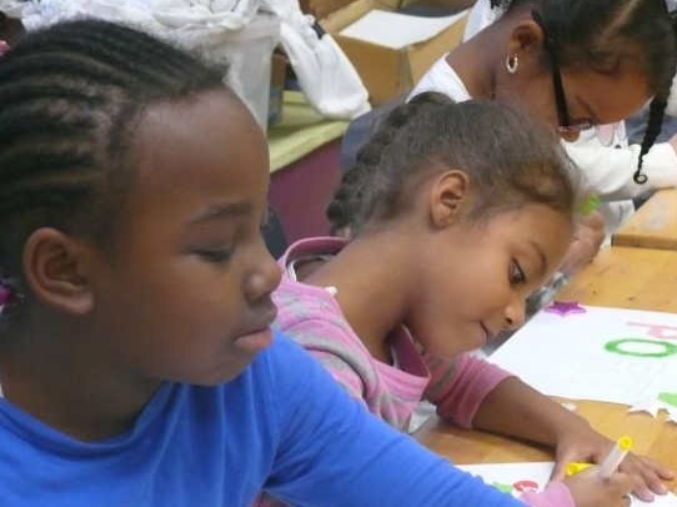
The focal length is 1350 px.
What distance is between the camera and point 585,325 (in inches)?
62.6

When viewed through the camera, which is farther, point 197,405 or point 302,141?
point 302,141

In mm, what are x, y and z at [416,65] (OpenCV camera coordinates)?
(216, -519, 3728)

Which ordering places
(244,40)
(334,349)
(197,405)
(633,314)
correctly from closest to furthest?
1. (197,405)
2. (334,349)
3. (633,314)
4. (244,40)

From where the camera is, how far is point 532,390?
4.46ft

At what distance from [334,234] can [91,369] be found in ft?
2.36

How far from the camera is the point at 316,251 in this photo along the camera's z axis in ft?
4.66

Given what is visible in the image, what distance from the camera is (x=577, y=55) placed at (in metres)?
1.80

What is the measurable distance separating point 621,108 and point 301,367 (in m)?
0.99

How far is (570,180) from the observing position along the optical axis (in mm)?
1334

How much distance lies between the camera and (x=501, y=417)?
1.34m

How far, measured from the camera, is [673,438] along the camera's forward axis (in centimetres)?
131

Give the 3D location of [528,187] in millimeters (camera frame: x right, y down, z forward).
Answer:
(184, -63, 1303)

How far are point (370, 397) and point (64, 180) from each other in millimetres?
526

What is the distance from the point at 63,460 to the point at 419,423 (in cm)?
69

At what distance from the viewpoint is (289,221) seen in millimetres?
3123

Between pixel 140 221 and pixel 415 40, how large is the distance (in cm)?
307

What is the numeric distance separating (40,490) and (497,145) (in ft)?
2.22

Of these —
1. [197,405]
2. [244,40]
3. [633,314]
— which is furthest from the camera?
[244,40]

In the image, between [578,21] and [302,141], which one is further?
[302,141]

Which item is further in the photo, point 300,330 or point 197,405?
point 300,330

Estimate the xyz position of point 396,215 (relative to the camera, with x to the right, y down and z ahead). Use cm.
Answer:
(6, -4, 135)

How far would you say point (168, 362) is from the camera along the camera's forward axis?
31.7 inches
